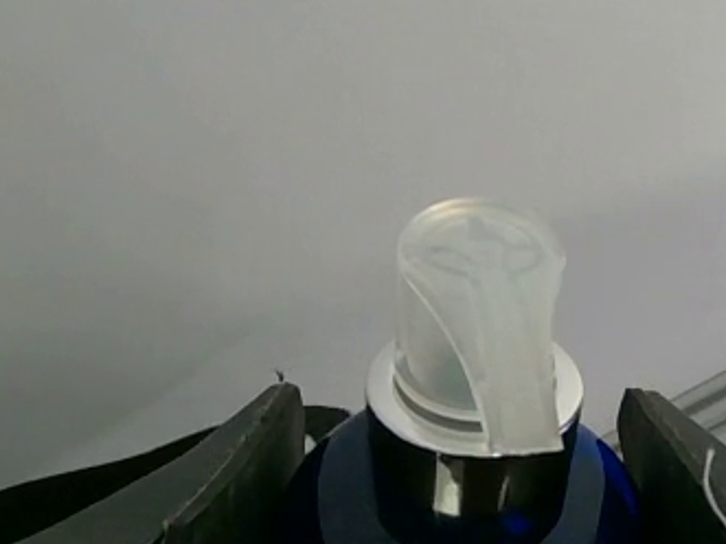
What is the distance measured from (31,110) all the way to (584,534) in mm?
285

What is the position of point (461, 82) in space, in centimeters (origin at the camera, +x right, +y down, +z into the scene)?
(4.2, -8.0, 36.1)

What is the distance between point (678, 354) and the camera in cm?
56.8

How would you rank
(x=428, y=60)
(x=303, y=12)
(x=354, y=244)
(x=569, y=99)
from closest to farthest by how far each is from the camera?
(x=303, y=12) → (x=428, y=60) → (x=569, y=99) → (x=354, y=244)

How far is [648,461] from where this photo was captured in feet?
0.414

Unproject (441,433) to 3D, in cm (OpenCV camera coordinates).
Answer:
(1.0, 2.0, 10.3)

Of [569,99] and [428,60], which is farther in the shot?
[569,99]

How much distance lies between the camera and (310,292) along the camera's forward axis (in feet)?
1.447

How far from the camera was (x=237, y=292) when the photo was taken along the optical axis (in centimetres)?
43.0

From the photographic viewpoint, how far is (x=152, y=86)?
1.101 ft

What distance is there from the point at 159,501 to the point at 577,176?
1.153 ft

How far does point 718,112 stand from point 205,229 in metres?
0.249

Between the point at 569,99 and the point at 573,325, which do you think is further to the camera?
the point at 573,325

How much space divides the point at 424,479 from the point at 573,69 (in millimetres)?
298

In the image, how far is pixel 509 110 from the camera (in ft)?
1.238

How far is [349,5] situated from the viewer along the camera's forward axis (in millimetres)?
325

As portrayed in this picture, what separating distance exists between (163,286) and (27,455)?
0.151 m

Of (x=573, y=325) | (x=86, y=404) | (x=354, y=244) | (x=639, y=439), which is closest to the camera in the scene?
(x=639, y=439)

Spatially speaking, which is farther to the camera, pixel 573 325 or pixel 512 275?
pixel 573 325

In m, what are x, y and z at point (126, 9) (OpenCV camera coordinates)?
(-0.080, -0.090, 0.311)

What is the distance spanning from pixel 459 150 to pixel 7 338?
0.228 meters

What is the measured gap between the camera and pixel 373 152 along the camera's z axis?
0.380m

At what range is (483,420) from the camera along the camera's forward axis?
10.1 centimetres
